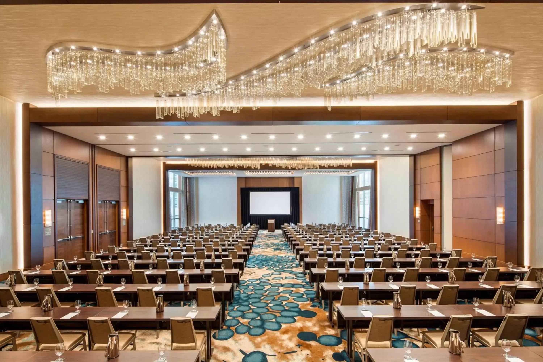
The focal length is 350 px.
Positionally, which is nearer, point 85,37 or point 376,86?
point 85,37

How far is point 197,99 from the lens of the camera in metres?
7.12

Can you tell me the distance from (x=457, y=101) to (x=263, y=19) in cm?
647

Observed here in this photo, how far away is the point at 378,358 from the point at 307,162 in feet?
46.0

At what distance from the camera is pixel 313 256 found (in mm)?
9797

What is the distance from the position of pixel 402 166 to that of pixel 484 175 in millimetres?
7663

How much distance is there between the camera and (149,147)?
14125 millimetres

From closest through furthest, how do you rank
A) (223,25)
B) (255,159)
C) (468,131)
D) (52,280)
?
(223,25) → (52,280) → (468,131) → (255,159)

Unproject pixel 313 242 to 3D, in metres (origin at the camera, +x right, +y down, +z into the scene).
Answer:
(1.68, 2.47, 14.09)

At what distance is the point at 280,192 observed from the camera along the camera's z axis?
30.8 meters

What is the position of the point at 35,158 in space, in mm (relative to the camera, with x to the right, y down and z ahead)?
(-6294, -612, 9320)

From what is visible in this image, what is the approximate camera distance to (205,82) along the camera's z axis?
6.51 m

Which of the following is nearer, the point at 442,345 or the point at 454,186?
the point at 442,345

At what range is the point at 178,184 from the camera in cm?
2728

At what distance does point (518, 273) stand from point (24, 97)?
40.3ft

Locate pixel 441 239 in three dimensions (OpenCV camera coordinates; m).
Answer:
(7.01, 2.43, 14.38)

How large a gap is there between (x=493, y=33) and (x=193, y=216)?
2676 centimetres

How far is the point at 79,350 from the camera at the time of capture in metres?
3.91

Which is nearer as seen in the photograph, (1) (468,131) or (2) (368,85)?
(2) (368,85)

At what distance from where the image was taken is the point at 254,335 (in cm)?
585

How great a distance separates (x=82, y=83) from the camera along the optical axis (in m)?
6.76

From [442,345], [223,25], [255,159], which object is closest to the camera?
[442,345]

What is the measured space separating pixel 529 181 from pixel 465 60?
4.85m
